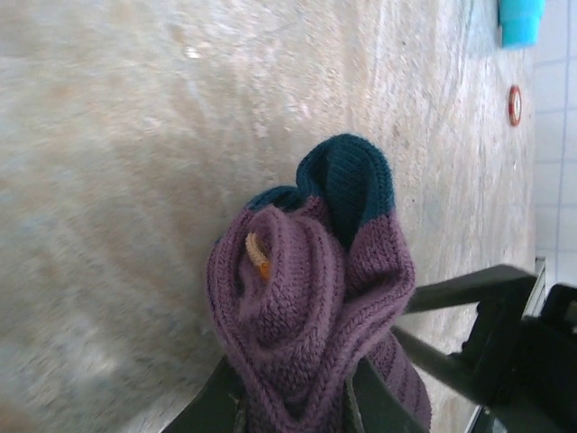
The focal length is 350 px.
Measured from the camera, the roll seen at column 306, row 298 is seven centimetres away.
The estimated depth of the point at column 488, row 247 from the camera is thirty-one centimetres.
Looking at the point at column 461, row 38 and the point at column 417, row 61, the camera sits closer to the point at column 417, row 61.
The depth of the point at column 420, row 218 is twenty centimetres.
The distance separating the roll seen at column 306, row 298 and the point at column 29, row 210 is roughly six centimetres.
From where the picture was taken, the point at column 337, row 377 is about seven centimetres away.
